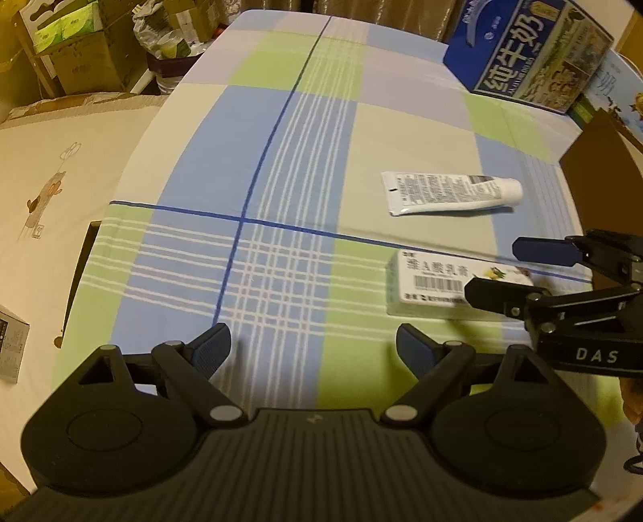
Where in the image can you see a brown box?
(603, 181)

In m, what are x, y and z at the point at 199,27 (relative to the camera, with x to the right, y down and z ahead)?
(-0.352, -0.700, 0.669)

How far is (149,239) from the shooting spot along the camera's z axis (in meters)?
0.210

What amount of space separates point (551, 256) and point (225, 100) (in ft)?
1.111

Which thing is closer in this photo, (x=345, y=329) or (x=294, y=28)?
(x=345, y=329)

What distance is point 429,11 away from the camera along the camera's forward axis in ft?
3.130

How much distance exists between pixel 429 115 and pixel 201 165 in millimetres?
257

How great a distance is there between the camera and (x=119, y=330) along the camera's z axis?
0.581 feet

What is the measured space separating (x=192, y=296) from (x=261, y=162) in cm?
12.8

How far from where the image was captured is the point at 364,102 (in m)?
0.303

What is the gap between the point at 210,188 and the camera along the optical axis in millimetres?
234

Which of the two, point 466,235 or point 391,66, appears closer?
point 466,235

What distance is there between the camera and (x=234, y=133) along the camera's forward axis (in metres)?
0.263

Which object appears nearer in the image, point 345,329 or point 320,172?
point 345,329

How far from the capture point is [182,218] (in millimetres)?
220

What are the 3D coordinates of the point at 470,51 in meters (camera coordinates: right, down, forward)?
(0.227, -0.296, 0.316)

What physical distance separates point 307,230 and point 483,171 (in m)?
0.207

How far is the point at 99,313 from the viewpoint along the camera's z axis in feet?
0.589
